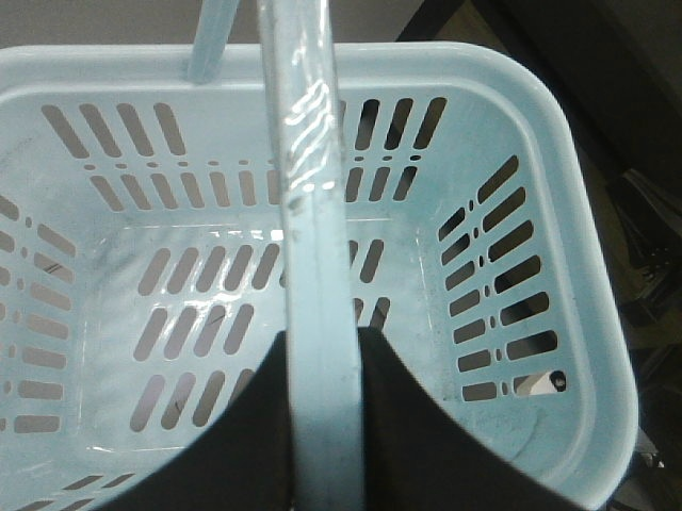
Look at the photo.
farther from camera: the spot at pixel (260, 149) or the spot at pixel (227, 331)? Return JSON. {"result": "spot at pixel (227, 331)"}
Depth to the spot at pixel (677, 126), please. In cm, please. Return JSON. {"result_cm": 81.8}
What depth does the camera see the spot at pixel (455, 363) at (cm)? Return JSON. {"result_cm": 31.9}
